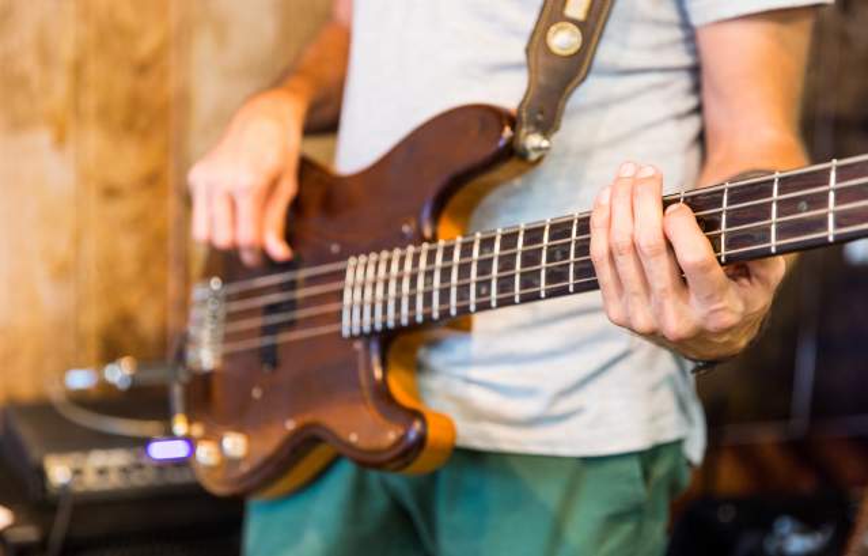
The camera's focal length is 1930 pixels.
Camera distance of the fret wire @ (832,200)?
approx. 1.08 metres
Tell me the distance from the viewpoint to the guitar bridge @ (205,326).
approx. 1.61 metres
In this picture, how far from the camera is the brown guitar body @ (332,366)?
approx. 1.41 metres
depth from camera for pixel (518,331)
approx. 1.34 metres
